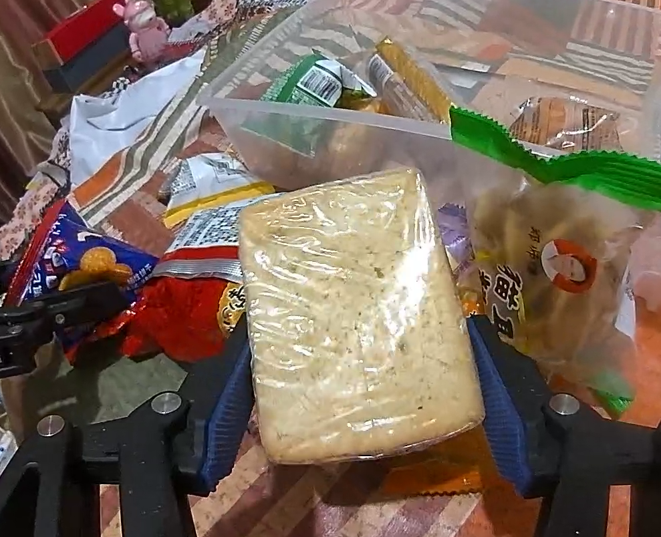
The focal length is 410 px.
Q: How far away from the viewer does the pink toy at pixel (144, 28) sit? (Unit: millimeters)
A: The pink toy at pixel (144, 28) sits about 867 mm away.
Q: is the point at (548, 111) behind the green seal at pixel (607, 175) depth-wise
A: Yes
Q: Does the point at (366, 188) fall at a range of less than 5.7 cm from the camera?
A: No
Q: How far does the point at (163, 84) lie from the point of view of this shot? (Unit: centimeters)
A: The camera is 68.5 cm from the point at (163, 84).
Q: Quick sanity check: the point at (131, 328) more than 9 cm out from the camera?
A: Yes
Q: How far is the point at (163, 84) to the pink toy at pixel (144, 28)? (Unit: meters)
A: That's roughly 0.370 m.
